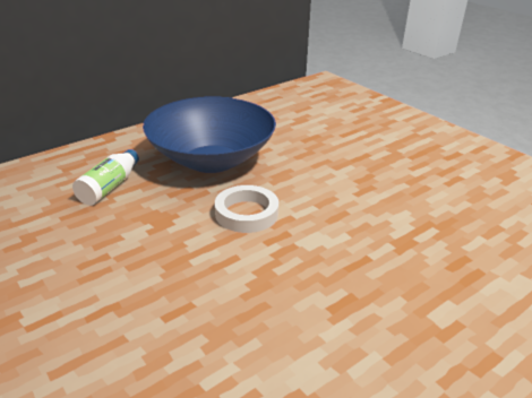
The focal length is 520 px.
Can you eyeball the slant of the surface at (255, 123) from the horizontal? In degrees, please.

49 degrees.

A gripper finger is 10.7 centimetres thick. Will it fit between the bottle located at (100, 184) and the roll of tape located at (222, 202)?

Yes.

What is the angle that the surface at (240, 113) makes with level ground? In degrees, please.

53 degrees.

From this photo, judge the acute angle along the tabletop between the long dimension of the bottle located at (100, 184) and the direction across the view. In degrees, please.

67 degrees.

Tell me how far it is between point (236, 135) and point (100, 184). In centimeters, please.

30.6 centimetres.

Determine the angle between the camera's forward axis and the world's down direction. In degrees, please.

57 degrees.

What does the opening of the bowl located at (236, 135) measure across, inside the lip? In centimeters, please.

24.0 centimetres.

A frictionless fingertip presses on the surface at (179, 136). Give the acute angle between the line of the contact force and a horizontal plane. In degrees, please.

48 degrees.

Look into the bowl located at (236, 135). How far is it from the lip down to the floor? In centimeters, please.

7.4 centimetres.

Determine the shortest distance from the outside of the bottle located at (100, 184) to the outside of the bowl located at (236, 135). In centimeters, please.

3.8 centimetres.

